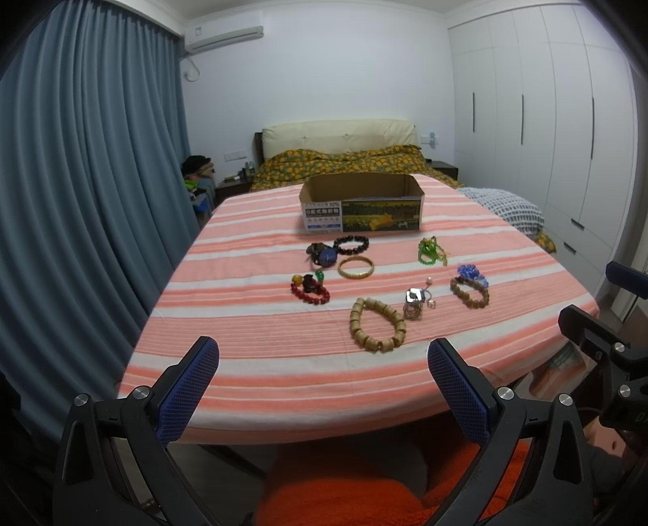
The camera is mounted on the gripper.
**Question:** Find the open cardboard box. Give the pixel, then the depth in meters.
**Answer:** (362, 208), 0.54 m

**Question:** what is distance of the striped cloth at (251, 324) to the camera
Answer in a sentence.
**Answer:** The picture puts the striped cloth at (251, 324) at a depth of 0.36 m.

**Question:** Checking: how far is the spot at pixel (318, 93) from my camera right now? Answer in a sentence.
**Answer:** Along the camera's viewing axis, the spot at pixel (318, 93) is 2.19 m out.

